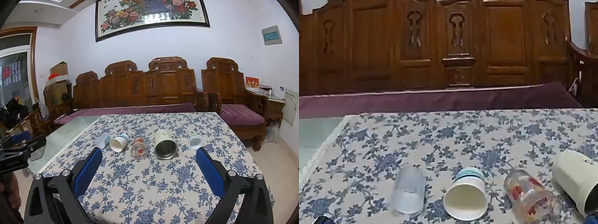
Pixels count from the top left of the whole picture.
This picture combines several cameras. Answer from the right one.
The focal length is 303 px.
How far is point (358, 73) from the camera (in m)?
1.551
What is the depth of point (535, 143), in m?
0.724
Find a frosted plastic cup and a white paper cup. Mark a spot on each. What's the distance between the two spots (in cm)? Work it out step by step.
Frosted plastic cup: at (408, 191), depth ~ 49.7 cm
White paper cup: at (466, 195), depth ~ 47.6 cm
Difference in the image plane ~ 9.7 cm
Depth difference = 49.7 - 47.6 = 2.1 cm
Distance = sqrt(difference in the image plane**2 + depth difference**2) = sqrt(9.7**2 + 2.1**2) = 9.9 cm
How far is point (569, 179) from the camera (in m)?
0.488
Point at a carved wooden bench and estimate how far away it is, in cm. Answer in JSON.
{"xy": [412, 44], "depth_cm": 151.4}
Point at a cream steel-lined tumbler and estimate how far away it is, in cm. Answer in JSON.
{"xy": [589, 189], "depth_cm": 43.0}
